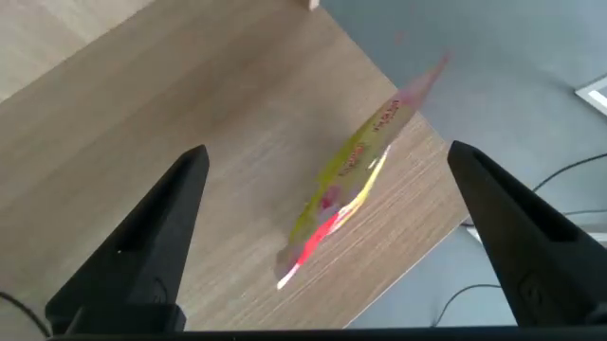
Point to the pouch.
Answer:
(356, 180)

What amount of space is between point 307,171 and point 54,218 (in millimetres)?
308

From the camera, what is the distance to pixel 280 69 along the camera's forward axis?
1.350ft

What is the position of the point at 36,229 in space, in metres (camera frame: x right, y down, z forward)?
(-0.314, 0.073, 0.360)

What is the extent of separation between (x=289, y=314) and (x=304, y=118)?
0.238 metres

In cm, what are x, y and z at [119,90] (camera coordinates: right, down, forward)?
(-23.5, -10.0, 39.4)

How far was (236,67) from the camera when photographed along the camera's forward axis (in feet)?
1.342

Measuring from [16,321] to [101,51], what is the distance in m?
0.336

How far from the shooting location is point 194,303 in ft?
1.159

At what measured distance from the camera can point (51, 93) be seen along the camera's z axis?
15.22 inches

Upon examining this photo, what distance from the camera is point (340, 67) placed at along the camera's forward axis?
41.6 cm

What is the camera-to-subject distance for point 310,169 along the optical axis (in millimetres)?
388

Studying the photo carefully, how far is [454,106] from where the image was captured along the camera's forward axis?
1.208m

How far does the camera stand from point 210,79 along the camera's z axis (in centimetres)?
40.4

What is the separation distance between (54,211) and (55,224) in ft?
0.049
